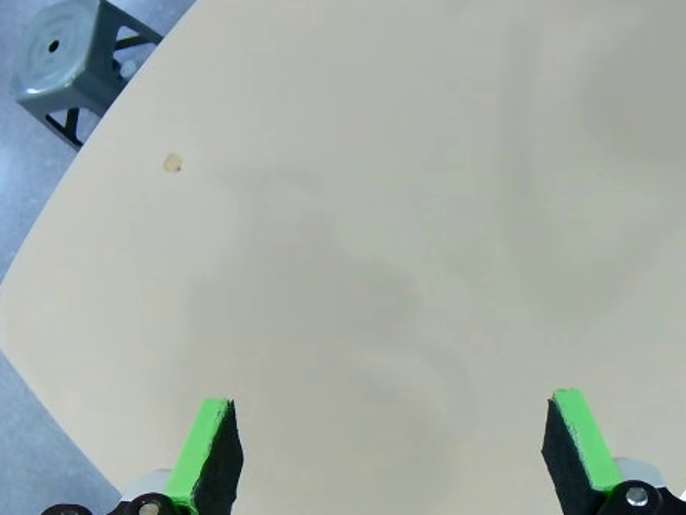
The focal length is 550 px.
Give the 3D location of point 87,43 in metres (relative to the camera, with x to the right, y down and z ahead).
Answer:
(-0.571, -0.465, 1.070)

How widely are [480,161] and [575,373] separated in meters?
0.17

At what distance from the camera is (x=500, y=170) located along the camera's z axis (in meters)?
0.40

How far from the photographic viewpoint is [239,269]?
1.420 ft

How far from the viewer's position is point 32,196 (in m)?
1.54

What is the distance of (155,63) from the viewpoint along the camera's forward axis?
0.48 metres

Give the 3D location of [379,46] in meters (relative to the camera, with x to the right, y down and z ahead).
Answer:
(0.028, -0.175, 0.437)

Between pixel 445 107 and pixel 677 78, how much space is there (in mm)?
199

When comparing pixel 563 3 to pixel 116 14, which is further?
pixel 116 14

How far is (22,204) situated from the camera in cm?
155.0

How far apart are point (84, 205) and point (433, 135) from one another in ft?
1.05

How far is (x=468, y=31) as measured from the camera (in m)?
0.42

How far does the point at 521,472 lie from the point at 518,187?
0.21 m

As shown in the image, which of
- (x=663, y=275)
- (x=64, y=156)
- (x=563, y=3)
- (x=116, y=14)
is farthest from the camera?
(x=64, y=156)

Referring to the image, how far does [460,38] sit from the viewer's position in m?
0.42

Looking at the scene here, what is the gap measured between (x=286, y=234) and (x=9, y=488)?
1.59m

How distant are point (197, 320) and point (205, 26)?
0.882 ft

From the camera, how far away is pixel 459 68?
1.377 feet

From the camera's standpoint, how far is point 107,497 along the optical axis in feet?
4.37

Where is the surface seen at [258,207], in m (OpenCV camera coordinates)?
(-0.067, -0.040, 0.437)

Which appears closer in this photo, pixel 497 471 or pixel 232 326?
pixel 497 471

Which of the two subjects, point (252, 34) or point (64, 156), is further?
point (64, 156)

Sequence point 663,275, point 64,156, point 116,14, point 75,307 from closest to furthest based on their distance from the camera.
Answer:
1. point 663,275
2. point 75,307
3. point 116,14
4. point 64,156
